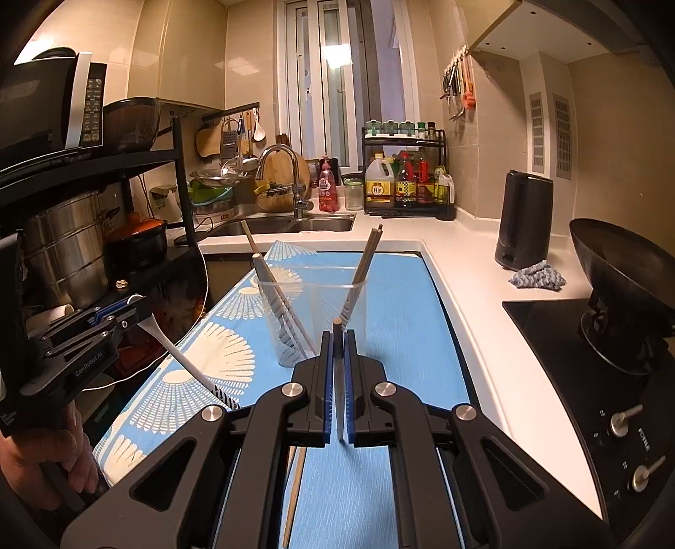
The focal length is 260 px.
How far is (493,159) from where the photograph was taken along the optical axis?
0.721 m

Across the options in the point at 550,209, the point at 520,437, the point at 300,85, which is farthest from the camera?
the point at 300,85

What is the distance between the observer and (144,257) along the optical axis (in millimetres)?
681

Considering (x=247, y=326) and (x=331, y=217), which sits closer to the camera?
(x=247, y=326)

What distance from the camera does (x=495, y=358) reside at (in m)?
0.295

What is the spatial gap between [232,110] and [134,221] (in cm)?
90.6

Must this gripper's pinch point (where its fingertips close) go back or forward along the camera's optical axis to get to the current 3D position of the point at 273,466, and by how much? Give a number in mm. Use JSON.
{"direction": "back", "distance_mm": 83}

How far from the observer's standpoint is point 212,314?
0.506 m

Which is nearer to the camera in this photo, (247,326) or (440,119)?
(247,326)

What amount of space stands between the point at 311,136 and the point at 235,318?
118.6 centimetres

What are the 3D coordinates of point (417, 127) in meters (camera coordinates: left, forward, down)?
(-0.370, 1.028, -0.697)

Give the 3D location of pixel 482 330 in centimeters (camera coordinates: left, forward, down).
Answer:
(-22.7, 35.6, 8.5)

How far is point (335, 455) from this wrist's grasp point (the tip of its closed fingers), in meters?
0.208

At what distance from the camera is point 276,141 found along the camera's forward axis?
1.242 metres

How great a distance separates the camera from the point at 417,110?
111.8 cm

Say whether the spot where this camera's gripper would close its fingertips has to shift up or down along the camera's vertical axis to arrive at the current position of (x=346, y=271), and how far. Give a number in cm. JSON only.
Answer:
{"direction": "up", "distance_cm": 4.4}

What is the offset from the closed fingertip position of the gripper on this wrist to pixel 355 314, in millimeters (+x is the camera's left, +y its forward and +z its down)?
(-22, 204, 13)

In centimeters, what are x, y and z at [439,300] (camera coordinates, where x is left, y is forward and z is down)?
(-22.8, 55.1, 5.4)

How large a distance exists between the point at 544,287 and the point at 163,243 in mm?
1136

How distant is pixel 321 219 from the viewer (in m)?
1.220

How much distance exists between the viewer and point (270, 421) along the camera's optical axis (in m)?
0.062

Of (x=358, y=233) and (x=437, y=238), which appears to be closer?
(x=437, y=238)

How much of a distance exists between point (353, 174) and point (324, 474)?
1314 millimetres

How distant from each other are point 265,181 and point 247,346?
101.8 cm

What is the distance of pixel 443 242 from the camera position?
752mm

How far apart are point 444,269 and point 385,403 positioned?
21.77 inches

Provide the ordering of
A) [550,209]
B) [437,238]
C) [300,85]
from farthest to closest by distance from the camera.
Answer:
[300,85] → [437,238] → [550,209]
